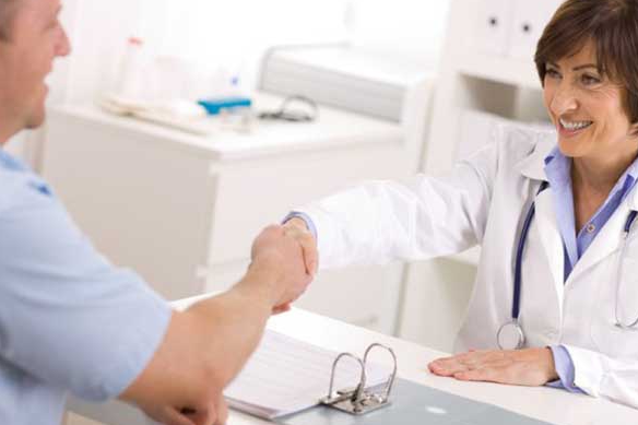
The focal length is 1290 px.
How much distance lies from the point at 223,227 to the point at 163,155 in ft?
0.74

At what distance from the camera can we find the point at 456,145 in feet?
11.3

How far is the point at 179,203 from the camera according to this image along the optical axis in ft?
10.1

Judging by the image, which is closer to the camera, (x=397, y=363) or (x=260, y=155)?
(x=397, y=363)

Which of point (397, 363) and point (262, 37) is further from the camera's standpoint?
point (262, 37)

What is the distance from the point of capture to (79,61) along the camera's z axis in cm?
334

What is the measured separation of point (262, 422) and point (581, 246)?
81 centimetres

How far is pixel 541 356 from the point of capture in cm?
188

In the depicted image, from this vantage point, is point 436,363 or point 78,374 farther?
point 436,363

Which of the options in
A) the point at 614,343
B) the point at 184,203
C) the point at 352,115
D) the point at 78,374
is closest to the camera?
the point at 78,374

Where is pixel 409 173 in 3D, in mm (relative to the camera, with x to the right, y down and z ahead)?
(255, -111, 3660)

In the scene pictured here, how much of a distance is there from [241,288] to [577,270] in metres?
0.81

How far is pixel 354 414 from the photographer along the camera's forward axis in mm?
1592

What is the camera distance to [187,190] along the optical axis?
3.06m

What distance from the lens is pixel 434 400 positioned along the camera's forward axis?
170 cm

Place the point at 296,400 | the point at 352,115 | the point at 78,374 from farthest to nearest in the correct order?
1. the point at 352,115
2. the point at 296,400
3. the point at 78,374

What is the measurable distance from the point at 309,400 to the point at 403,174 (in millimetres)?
2105

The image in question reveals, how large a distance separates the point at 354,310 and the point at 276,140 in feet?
2.30

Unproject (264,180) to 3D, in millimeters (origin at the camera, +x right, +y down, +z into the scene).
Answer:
(-134, -78, 3196)

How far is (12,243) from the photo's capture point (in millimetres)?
1109

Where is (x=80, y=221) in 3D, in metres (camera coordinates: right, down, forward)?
(-0.60, 0.02, 3.24)

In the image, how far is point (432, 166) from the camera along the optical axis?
348 centimetres

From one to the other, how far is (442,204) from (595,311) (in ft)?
1.11
